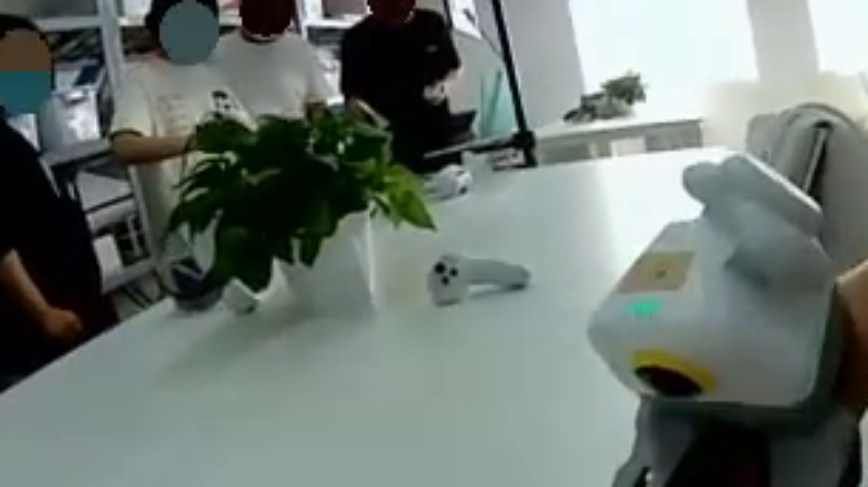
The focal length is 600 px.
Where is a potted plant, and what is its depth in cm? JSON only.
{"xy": [283, 195], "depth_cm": 72.6}
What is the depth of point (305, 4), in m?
3.377
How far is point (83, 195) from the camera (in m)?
2.337
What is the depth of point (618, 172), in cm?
155.4
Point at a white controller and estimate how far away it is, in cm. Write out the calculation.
Location: (453, 274)
Opposite edges: (428, 280), (527, 280)
Size in the image = 527 − 428 = 99 px
Real size ≈ 12.6 cm
Depth = focal length × real size / size in the image = 600 × 12.6 / 99 = 76.4 cm
